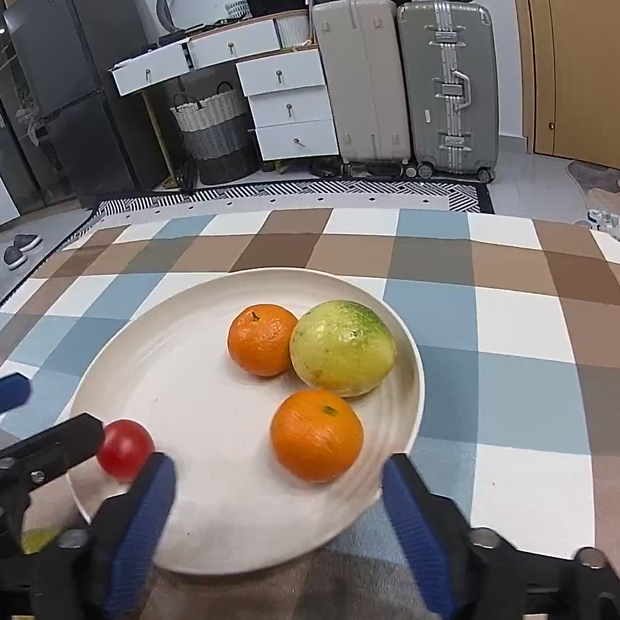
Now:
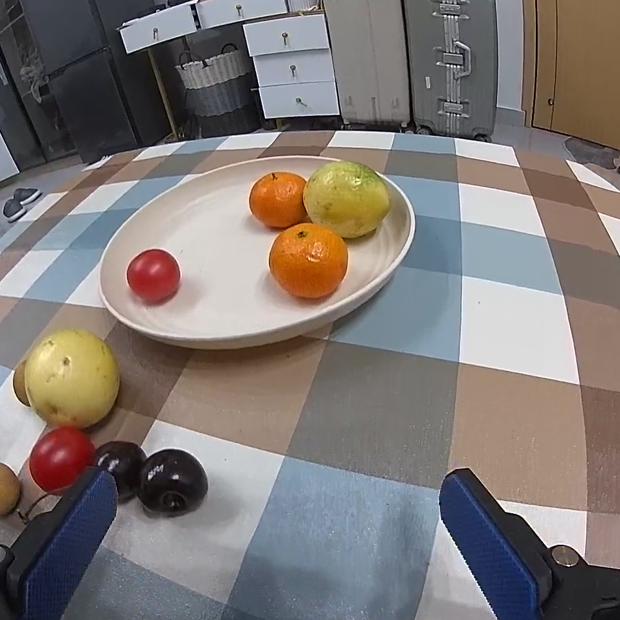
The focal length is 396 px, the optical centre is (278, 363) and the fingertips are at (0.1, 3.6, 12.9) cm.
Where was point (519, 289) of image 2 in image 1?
[543, 455]
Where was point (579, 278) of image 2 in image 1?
[608, 419]
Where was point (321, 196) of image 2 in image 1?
[310, 360]
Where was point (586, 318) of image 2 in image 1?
[612, 481]
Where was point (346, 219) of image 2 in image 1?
[342, 387]
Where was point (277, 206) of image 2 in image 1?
[260, 358]
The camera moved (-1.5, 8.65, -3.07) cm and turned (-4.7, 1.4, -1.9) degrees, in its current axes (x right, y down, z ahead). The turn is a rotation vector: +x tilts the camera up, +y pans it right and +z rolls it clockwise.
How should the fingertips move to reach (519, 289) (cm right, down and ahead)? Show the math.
Same point in image 1: (543, 455)
Lens distortion: too large to triangulate
Depth ~ 21.3 cm
Right of the camera ~ 15.2 cm
Down from the camera ~ -4.7 cm
Offset = (right, down, depth) - fingertips = (15.2, -4.7, 21.3) - (0.1, 3.6, 12.9) = (15.1, -8.3, 8.4) cm
Is that point where the fingertips would close? no
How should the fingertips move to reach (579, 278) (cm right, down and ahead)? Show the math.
Same point in image 1: (608, 419)
Lens distortion: too large to triangulate
Depth ~ 21.1 cm
Right of the camera ~ 20.9 cm
Down from the camera ~ -5.9 cm
Offset = (right, down, depth) - fingertips = (20.9, -5.9, 21.1) - (0.1, 3.6, 12.9) = (20.8, -9.5, 8.2) cm
Is that point where the fingertips would close? no
